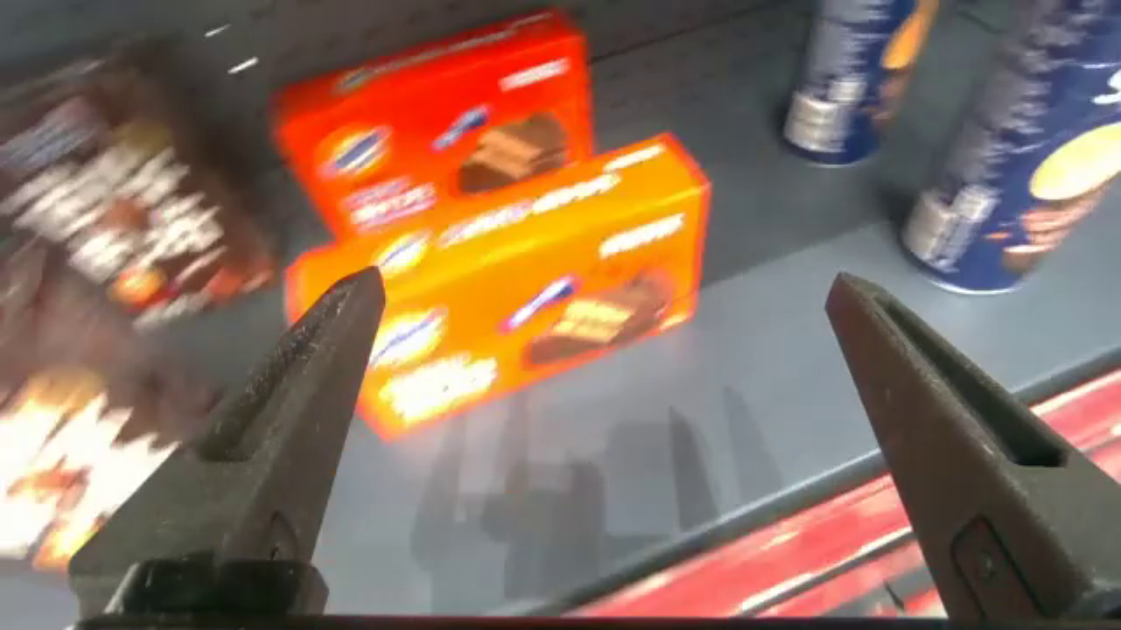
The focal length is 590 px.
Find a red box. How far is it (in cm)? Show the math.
Position in the image: (410, 132)
Endpoints: (295, 169), (587, 81)
Size in pixels = sqrt((587 - 295)^2 + (169 - 81)^2) = 305 px
True size: about 17.8 cm
Depth = focal length * true size / size in pixels = 590 * 17.8 / 305 = 34.4 cm
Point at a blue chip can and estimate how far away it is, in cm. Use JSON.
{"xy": [869, 32], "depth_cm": 31.2}
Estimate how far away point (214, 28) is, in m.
0.30
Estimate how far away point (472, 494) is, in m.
0.28
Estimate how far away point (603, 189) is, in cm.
24.5
